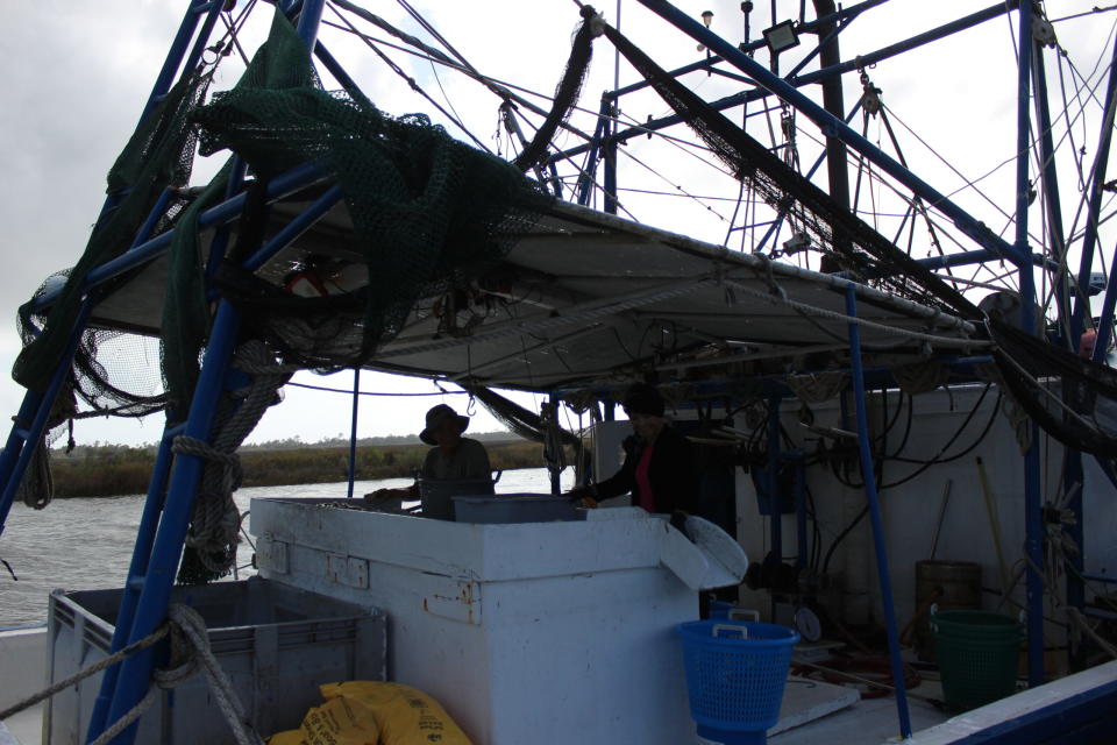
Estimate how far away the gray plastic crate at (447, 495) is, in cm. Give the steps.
Endpoints: (420, 495), (494, 494)
Real span ≈ 33.2 cm
Apparent span = √((494 - 420)² + (495 - 494)²) = 74 px
Focal length ≈ 850 px
Distance = focal length × real span / apparent span = 850 × 33.2 / 74 = 381.4 cm
